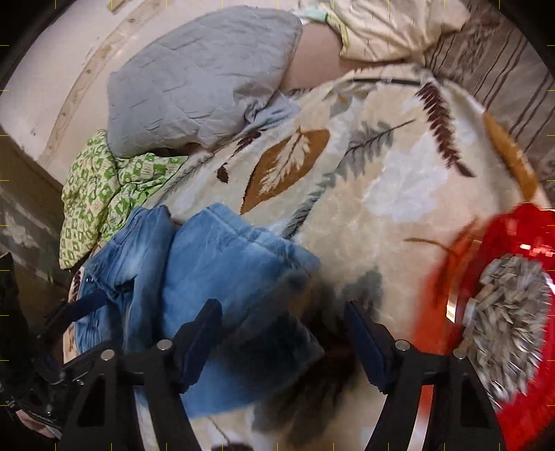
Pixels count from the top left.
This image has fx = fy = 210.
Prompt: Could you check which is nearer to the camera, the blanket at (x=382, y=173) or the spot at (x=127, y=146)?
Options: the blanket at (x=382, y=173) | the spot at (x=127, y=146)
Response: the blanket at (x=382, y=173)

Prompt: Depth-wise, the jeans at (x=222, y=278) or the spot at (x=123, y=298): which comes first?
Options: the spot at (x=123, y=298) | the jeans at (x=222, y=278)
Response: the jeans at (x=222, y=278)

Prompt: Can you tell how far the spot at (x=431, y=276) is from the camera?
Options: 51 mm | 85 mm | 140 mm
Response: 140 mm

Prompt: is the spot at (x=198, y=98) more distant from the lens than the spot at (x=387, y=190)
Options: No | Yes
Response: Yes

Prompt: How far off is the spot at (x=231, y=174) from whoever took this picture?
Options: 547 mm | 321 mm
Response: 321 mm

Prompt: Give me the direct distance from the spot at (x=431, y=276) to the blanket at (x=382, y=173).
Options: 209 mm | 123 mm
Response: 123 mm

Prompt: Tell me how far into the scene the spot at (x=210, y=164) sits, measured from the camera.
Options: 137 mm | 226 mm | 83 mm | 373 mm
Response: 373 mm

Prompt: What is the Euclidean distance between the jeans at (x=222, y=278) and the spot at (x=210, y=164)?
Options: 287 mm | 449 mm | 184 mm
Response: 287 mm

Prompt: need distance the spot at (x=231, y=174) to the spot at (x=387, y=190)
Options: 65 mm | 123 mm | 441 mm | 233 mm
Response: 233 mm

